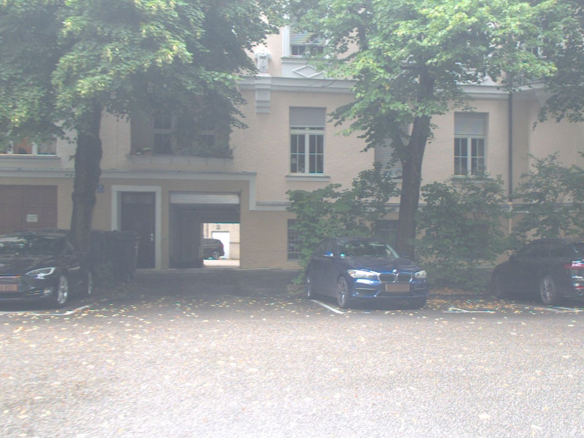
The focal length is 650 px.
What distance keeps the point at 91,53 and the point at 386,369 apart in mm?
6664

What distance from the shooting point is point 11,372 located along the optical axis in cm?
679

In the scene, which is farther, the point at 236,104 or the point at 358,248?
the point at 236,104

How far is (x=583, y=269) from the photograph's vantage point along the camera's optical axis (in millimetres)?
13158

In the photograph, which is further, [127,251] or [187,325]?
[127,251]

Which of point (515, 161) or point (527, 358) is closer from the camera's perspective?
point (527, 358)

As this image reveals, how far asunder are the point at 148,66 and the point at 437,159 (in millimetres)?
15714

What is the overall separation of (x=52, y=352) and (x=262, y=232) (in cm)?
1537

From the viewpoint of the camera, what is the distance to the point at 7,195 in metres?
22.5

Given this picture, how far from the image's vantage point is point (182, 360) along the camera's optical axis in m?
7.29

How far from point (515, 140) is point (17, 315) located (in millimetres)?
18972

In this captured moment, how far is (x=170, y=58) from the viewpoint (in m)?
10.1

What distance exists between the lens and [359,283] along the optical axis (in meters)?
12.4

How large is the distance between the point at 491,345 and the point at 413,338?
3.37 ft

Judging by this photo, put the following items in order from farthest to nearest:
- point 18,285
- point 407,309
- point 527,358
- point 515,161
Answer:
point 515,161, point 407,309, point 18,285, point 527,358

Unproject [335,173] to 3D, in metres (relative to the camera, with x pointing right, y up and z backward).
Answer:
(1.56, 1.55, -23.53)

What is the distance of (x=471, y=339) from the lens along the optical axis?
28.5 feet

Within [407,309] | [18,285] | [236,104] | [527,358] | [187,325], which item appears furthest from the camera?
[236,104]

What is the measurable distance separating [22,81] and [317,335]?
6.61m

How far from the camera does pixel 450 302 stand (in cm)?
1433

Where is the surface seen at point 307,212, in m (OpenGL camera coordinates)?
(0.39, 0.16, -16.79)

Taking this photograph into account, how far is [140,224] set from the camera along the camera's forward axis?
23.1 metres

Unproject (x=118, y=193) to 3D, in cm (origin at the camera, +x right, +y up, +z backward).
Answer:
(-596, 82, -2263)
